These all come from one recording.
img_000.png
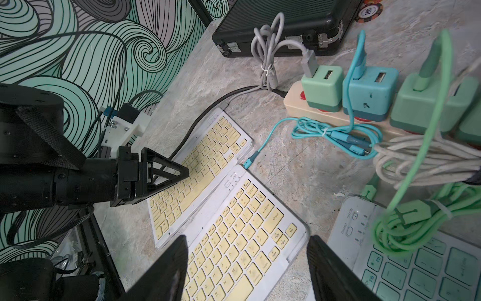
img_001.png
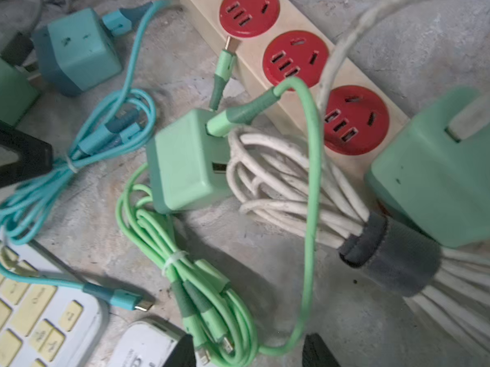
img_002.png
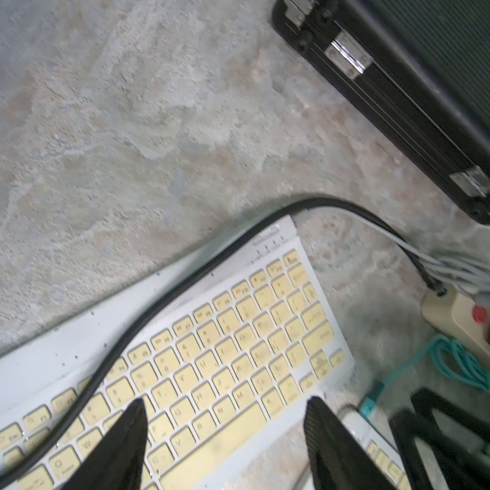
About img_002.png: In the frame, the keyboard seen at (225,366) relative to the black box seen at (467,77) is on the left.
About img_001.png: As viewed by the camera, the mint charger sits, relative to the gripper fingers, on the right.
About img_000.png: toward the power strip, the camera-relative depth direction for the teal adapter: farther
